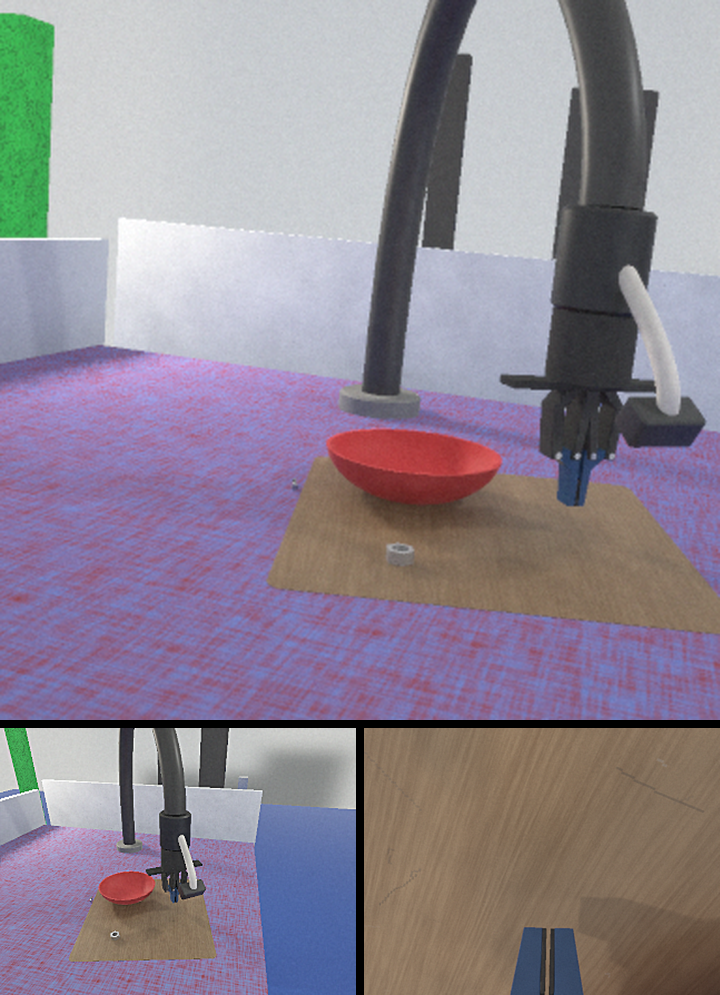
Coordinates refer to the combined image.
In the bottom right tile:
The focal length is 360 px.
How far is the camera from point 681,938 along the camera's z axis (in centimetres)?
12.6

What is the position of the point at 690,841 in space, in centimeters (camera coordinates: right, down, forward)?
(4.3, -0.6, 10.3)

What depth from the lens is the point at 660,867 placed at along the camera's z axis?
4.26 inches

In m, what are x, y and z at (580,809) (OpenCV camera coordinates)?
(0.011, -0.014, 0.098)

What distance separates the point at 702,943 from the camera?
127 millimetres

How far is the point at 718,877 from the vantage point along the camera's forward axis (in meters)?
0.110

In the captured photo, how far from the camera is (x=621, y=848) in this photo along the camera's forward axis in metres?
0.105

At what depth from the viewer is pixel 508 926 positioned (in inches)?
4.90

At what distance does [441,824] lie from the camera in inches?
4.01

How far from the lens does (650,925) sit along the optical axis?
12.2 cm

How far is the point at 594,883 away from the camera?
113 mm

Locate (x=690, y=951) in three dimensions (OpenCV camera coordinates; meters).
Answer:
(0.053, 0.032, 0.129)
